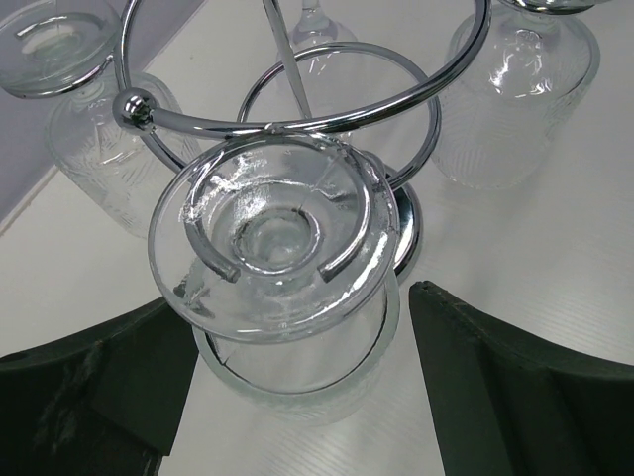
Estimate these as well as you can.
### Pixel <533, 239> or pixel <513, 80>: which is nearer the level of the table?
pixel <533, 239>

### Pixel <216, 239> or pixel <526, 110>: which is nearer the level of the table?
pixel <526, 110>

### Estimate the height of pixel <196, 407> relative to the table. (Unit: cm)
roughly 0.0 cm

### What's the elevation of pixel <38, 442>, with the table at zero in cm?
roughly 26.5 cm

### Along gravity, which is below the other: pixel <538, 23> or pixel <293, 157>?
pixel <538, 23>

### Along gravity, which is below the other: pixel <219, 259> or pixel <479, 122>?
pixel <479, 122>

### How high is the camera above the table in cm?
roughly 33.2 cm

